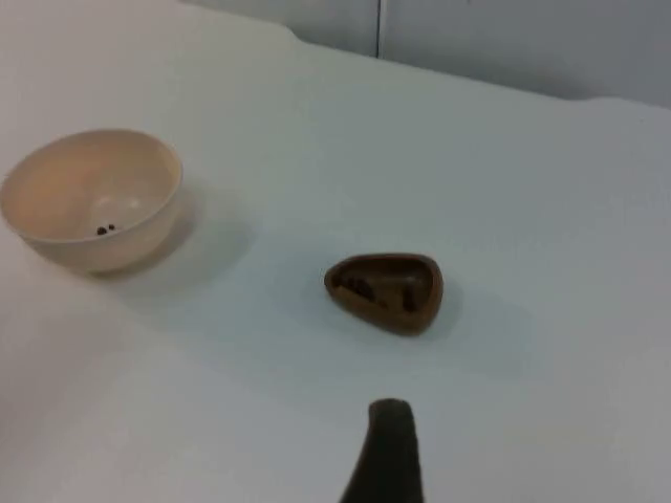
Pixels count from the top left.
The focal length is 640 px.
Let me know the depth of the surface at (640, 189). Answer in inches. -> 24.2 inches
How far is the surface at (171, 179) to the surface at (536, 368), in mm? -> 340 millimeters
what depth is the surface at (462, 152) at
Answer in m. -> 0.660 meters
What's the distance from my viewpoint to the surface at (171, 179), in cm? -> 56.1 centimeters
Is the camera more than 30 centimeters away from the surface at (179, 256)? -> yes
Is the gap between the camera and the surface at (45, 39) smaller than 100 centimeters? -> yes
